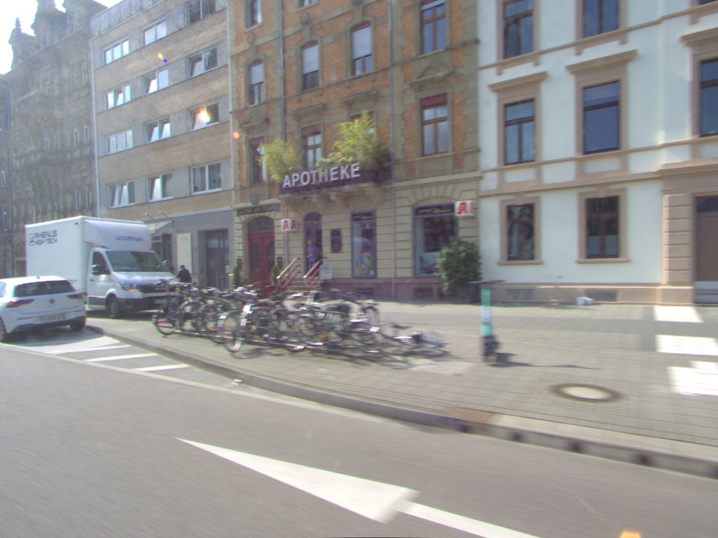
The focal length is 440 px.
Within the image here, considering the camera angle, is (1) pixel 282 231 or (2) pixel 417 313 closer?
(2) pixel 417 313

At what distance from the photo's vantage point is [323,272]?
2002 centimetres

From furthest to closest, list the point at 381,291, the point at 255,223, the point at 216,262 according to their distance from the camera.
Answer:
1. the point at 216,262
2. the point at 255,223
3. the point at 381,291

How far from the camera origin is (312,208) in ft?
65.1

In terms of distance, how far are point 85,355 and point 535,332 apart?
935 cm

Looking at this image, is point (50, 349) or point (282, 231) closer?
point (50, 349)

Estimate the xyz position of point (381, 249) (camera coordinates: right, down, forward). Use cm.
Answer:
(94, -78, 1822)

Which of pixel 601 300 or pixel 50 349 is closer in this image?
pixel 50 349

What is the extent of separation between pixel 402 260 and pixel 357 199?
3.19 metres

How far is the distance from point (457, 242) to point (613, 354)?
30.4 feet

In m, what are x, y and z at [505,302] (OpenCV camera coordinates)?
(5.21, 1.16, 15.45)

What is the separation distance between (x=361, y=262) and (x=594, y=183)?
9.63 metres

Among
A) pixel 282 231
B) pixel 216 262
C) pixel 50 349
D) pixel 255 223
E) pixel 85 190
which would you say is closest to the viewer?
pixel 50 349

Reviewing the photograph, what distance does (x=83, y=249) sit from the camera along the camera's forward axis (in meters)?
15.1

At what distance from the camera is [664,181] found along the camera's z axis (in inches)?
503

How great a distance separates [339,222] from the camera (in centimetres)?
1944

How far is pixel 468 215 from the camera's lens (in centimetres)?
1629

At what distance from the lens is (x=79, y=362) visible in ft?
26.8

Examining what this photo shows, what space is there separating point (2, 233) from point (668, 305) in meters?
48.6

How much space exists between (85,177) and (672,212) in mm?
34514

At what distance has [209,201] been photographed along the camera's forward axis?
24.3m

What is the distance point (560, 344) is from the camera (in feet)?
27.3

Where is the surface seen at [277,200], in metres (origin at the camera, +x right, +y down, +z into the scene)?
(-3.75, -3.02, 20.45)
